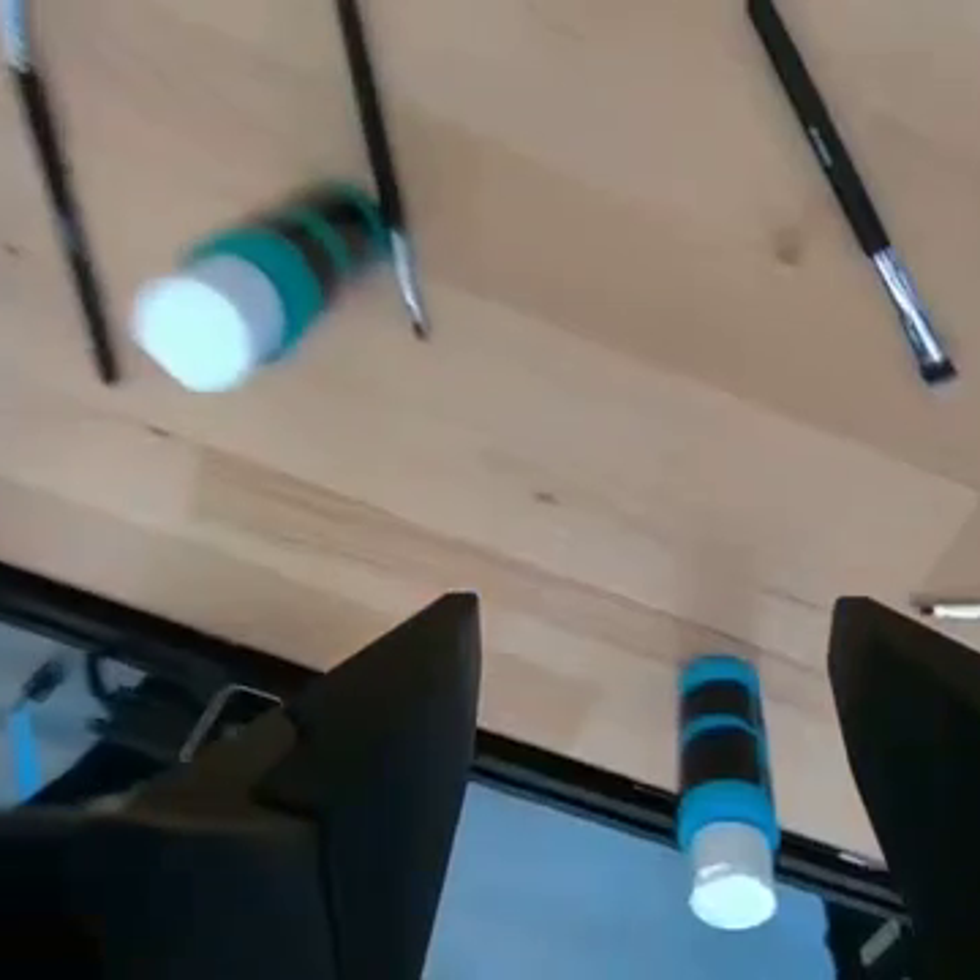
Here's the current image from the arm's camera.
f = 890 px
[request] The blue pot at pixel (x=722, y=790), length end to end?
[reply] about 0.103m
[request] With the gripper opened to 0.01m, will the blue pot at pixel (x=722, y=790) fit between the fingers? (yes/no)
[reply] no
[request] Please give distance of the green white-capped pot at pixel (x=259, y=273) from the blue pot at pixel (x=722, y=790).
[reply] about 0.216m
[request] Which is further off, the green white-capped pot at pixel (x=259, y=273) or the blue pot at pixel (x=722, y=790)?
[reply] the blue pot
